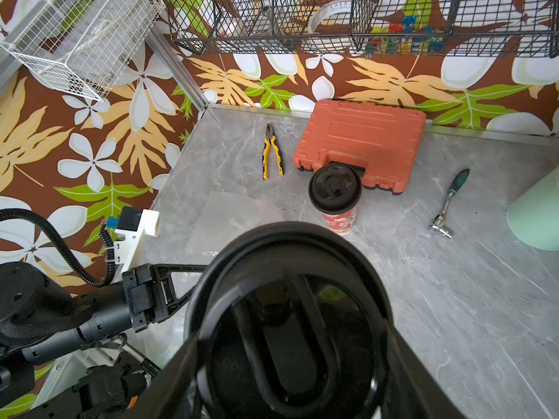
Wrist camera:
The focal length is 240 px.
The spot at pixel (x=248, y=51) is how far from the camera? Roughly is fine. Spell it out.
forty-four centimetres
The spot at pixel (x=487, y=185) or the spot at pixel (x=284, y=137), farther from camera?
the spot at pixel (x=284, y=137)
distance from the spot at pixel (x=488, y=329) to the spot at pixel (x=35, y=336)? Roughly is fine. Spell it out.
sixty-two centimetres
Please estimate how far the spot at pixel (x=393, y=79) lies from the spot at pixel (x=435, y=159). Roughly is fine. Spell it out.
nineteen centimetres
